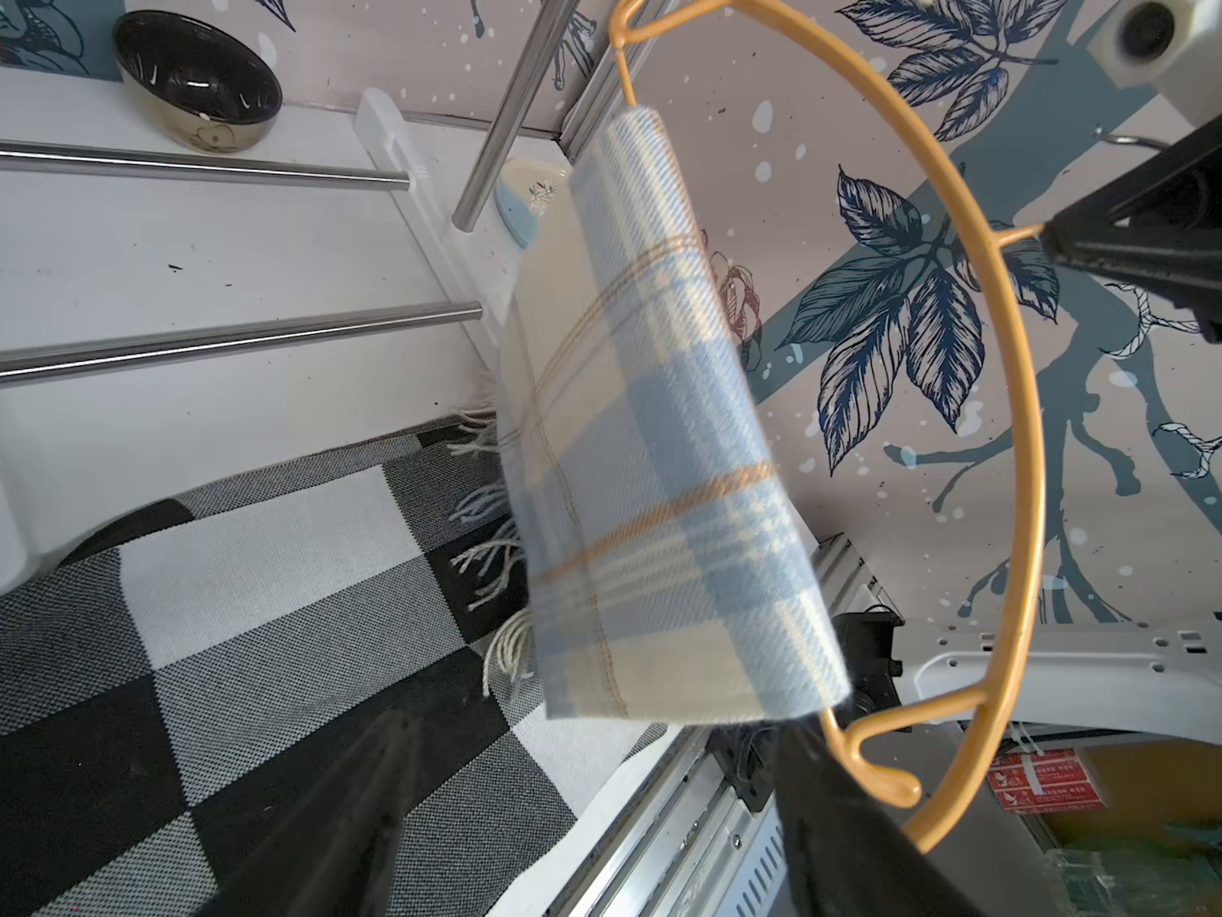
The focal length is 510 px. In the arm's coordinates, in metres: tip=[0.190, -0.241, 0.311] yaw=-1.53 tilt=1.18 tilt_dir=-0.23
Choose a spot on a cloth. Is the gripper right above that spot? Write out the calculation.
Cloth: pixel (674, 594)
Going straight down, the gripper lands at: (320, 812)
Offset right in the image ~ 0.089 m
Offset up in the image ~ 0.068 m
Image right, in the arm's axes = (cos(yaw), sin(yaw)) = (cos(-1.53), sin(-1.53)) = (0.041, -0.999)
Image up, in the arm's axes = (-sin(yaw), cos(yaw)) = (0.999, 0.041)
Move = offset right * image right + offset up * image up = 0.089 * (0.041, -0.999) + 0.068 * (0.999, 0.041) = (0.072, -0.086) m
Goal = tip + move = (0.190, -0.241) + (0.072, -0.086) = (0.262, -0.327) m
Length of the move = sqrt(0.072**2 + (-0.086)**2) = 0.112 m
Lined up (within 0.02 m)? 0.112 >= 0.02, so no
